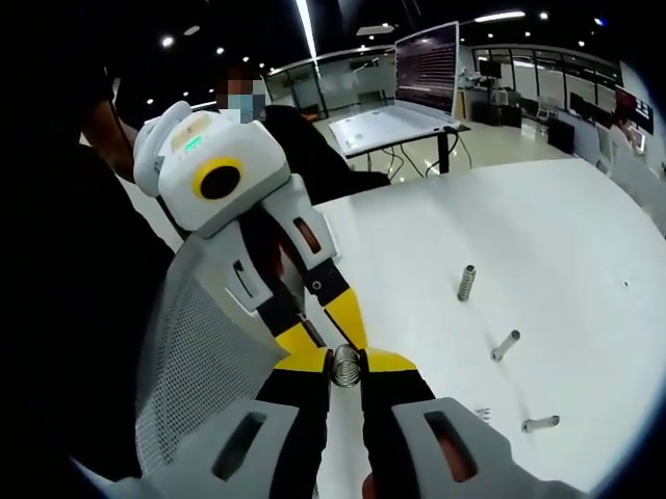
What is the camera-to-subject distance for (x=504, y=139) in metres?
2.547

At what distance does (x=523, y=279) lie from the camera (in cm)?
24.3

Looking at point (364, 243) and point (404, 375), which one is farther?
point (364, 243)

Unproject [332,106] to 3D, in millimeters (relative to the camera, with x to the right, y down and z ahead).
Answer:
(-221, -3671, 4585)

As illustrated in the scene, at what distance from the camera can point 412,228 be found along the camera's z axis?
386 millimetres

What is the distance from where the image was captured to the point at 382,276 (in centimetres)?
32.5

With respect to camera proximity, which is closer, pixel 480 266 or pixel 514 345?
pixel 514 345

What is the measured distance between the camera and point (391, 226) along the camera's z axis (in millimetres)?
404

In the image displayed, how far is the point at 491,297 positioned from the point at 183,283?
15.68 inches

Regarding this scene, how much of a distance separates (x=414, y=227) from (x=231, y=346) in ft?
1.179

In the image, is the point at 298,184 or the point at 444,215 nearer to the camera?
the point at 298,184

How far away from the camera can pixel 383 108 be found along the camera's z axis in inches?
23.71

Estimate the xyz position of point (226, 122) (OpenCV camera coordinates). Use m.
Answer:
(-0.053, -0.061, 0.078)

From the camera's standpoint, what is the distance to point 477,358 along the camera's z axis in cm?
19.7

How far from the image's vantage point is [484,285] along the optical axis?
261 millimetres

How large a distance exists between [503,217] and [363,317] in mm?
331

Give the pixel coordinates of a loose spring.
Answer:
(481, 413)

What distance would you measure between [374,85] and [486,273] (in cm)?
581.5
